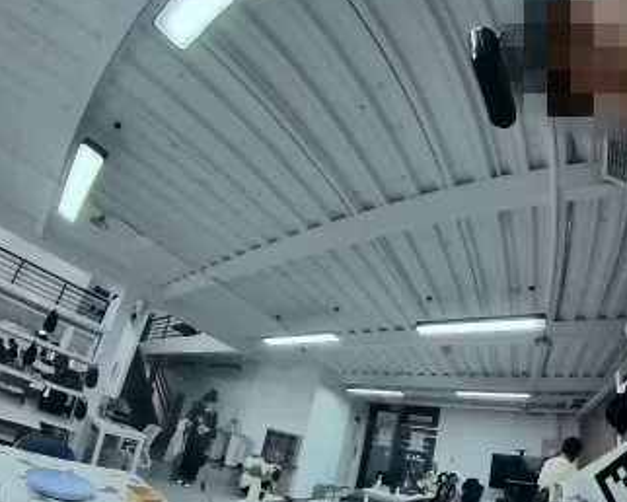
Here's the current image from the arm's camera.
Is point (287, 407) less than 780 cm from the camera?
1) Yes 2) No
1
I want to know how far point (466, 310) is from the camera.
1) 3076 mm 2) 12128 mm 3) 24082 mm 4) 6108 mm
1
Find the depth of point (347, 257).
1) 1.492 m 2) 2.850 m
2
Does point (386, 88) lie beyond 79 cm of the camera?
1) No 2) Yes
2
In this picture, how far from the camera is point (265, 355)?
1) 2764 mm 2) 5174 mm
2
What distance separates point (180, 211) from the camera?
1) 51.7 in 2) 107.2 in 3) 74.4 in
2
